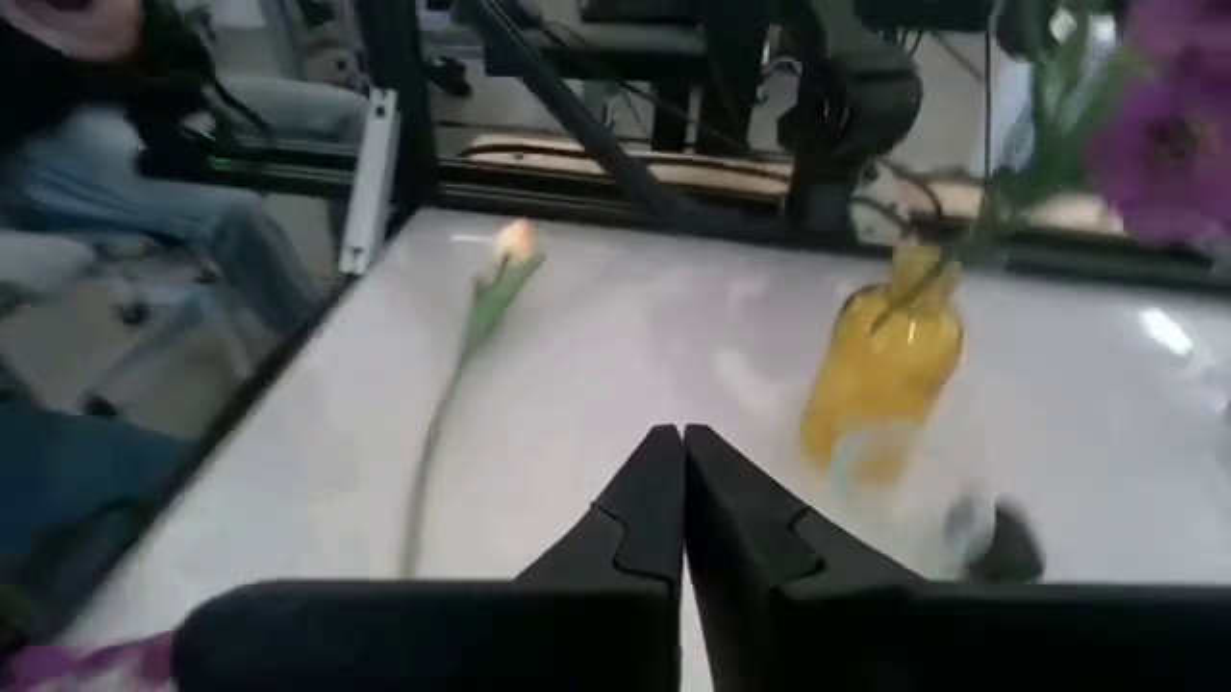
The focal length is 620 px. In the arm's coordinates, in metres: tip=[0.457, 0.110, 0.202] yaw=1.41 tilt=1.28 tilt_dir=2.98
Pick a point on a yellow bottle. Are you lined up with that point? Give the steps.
Yellow bottle: at (891, 364)
Where the gripper would land, going straight down: below the image
Error right in the image ≈ 0.129 m
Error up in the image ≈ 0.173 m
Image right, in the arm's axes = (cos(yaw), sin(yaw)) = (cos(1.41), sin(1.41)) = (0.160, 0.987)
Image up, in the arm's axes = (-sin(yaw), cos(yaw)) = (-0.987, 0.160)
Move = error right × image right + error up × image up = 0.129 × (0.160, 0.987) + 0.173 × (-0.987, 0.160) = (-0.150, 0.155) m
Target = tip + move = (0.457, 0.110) + (-0.150, 0.155) = (0.307, 0.265) m
Distance to move = √((-0.150)² + 0.155²) = 0.216 m
Lined up (within 0.02 m)? 0.216 ≥ 0.02, so no
